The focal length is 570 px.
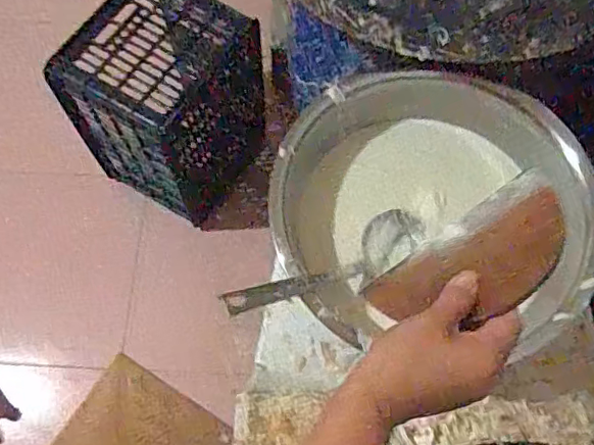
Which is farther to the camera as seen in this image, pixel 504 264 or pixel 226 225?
pixel 226 225

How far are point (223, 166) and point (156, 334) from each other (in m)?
0.397

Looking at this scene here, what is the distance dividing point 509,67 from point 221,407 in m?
0.869

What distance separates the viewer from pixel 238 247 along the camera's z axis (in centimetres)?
130.2

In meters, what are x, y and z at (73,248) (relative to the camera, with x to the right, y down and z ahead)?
(-0.492, 0.057, 1.263)

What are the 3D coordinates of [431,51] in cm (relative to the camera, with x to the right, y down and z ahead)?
(16.4, -20.9, 70.1)

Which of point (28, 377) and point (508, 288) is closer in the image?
point (508, 288)

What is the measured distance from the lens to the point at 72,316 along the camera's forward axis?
4.096 ft

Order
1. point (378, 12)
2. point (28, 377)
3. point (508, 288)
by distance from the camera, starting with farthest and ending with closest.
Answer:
point (28, 377) > point (378, 12) > point (508, 288)

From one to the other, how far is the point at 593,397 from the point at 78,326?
99.6 centimetres

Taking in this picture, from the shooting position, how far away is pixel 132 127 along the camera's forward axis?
1031mm

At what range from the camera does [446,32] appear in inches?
26.95

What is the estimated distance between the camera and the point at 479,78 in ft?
2.406

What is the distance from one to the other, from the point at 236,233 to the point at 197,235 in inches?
3.45

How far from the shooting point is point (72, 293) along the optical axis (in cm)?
126.2

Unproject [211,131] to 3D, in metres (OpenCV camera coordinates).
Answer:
(-0.166, -0.178, 1.114)

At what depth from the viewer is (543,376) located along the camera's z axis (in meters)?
0.751

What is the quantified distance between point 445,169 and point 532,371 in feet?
0.961

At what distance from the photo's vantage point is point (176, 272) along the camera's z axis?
1.281 meters

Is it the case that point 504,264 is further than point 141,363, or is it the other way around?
point 141,363

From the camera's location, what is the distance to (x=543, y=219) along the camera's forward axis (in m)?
0.420

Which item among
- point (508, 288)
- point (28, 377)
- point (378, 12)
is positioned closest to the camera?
point (508, 288)

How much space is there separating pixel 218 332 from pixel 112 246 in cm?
30.5
